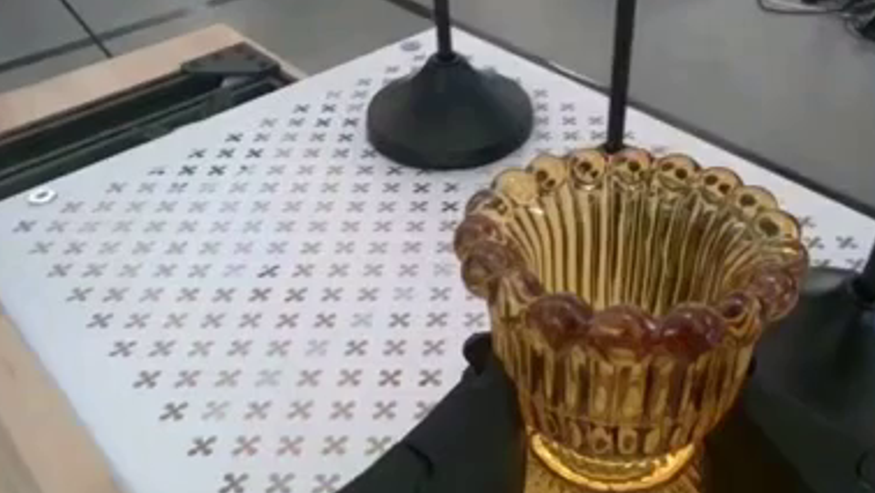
For the shortest black holder at pixel (x=454, y=112), the width is 6.4cm.
